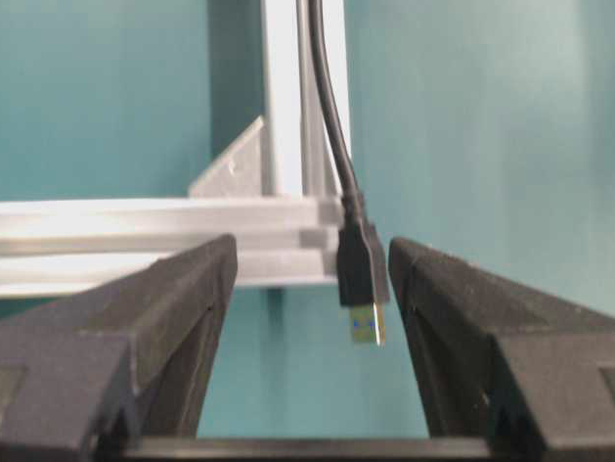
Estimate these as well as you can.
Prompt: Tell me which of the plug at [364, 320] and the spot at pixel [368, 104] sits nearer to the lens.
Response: The plug at [364, 320], it seems.

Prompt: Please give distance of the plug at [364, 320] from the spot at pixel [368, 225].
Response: The distance is about 3.1cm.

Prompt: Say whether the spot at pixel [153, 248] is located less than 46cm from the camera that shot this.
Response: yes

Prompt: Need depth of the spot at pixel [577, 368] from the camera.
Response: Depth: 7.4cm.

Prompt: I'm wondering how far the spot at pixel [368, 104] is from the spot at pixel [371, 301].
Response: Estimated: 9.5cm.

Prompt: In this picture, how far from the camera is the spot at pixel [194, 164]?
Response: It's roughly 24.4cm from the lens.

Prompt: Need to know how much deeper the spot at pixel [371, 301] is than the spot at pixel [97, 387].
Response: Looks like 12.6cm.

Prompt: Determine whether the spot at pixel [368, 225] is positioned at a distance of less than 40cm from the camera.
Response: yes

